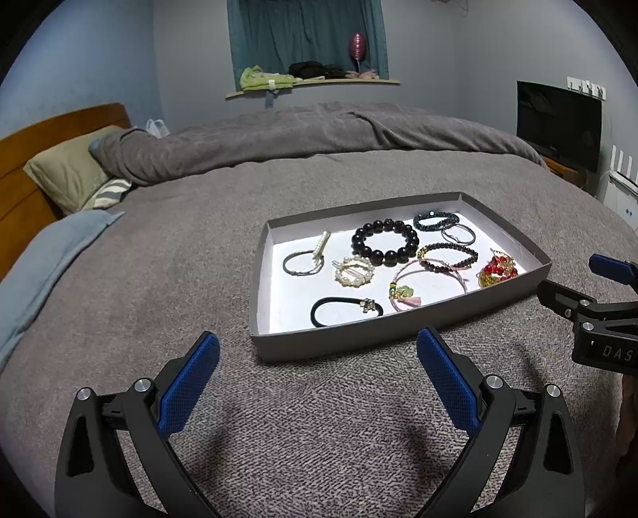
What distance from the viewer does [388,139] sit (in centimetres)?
67.9

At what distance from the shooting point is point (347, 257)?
279 millimetres

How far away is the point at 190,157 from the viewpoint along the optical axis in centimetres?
71.3

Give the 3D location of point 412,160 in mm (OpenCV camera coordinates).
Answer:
(254, -279, 589)

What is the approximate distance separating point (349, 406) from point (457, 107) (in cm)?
287.6

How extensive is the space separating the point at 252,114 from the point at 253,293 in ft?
4.10

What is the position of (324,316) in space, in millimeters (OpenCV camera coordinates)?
(5, 46, 211)

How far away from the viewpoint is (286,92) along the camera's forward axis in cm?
181.8

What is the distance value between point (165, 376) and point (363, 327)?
0.405 ft

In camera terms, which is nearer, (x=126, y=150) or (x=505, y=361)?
(x=505, y=361)

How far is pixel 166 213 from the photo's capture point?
0.48 metres

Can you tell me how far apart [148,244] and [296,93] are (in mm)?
2106

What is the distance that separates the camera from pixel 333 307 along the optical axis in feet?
0.72

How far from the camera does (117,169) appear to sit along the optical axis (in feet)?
2.25

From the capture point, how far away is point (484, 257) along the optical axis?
0.24m

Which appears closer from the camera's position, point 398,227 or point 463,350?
point 463,350

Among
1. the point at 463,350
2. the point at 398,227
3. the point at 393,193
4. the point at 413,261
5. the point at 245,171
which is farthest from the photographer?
the point at 245,171

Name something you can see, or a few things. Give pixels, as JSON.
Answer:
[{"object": "black hair tie", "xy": [346, 311]}]
